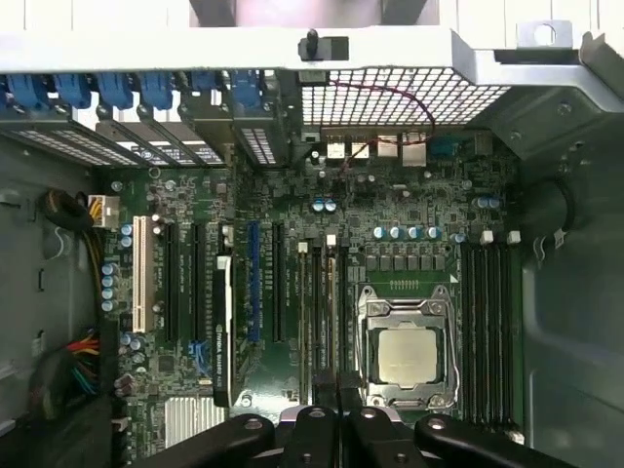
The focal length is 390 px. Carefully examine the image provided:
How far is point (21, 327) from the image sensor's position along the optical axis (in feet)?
0.727

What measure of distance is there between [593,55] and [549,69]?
16mm

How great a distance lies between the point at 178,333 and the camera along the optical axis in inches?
11.53

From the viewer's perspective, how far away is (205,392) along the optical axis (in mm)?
292

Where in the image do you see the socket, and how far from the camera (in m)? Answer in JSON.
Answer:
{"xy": [407, 354], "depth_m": 0.286}

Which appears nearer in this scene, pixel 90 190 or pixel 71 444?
pixel 71 444

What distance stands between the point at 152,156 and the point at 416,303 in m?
0.218

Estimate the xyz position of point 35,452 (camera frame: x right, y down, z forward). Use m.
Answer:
(-0.142, 0.110, 0.198)

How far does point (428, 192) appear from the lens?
0.298 m

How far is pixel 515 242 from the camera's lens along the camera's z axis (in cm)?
28.1

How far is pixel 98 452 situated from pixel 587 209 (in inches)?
13.49

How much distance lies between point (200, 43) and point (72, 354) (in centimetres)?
20.9

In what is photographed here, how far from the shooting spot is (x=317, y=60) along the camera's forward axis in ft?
0.486

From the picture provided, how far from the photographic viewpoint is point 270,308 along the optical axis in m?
0.294

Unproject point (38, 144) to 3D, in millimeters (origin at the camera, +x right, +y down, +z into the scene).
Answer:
(-161, -56, 226)

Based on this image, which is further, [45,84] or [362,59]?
[45,84]

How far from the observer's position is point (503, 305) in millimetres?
293

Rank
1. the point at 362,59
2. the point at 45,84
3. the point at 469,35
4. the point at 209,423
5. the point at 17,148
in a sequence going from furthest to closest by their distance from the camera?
the point at 469,35, the point at 209,423, the point at 17,148, the point at 45,84, the point at 362,59
